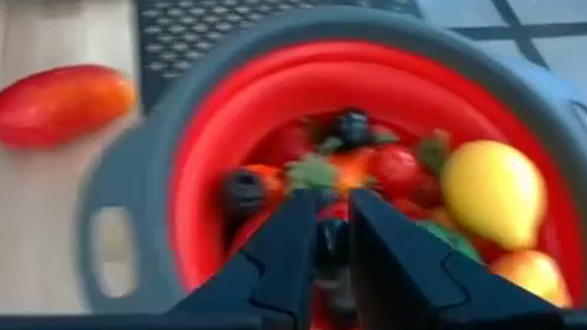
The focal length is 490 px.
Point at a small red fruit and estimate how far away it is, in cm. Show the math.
Pixel: (64, 102)
Edges: (48, 71), (71, 140)
Apparent size = sqrt((71 - 48)^2 + (140 - 71)^2) = 73 px
True size: about 5.9 cm
Distance from the camera = focal length * true size / apparent size = 490 * 5.9 / 73 = 39.6 cm
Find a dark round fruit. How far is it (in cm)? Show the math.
Pixel: (350, 127)
Edges: (347, 109), (355, 148)
Apparent size = sqrt((355 - 347)^2 + (148 - 109)^2) = 40 px
True size: about 2.1 cm
Distance from the camera = focal length * true size / apparent size = 490 * 2.1 / 40 = 25.7 cm
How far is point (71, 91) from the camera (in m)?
0.398
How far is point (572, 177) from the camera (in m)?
0.229
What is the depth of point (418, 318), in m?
0.064
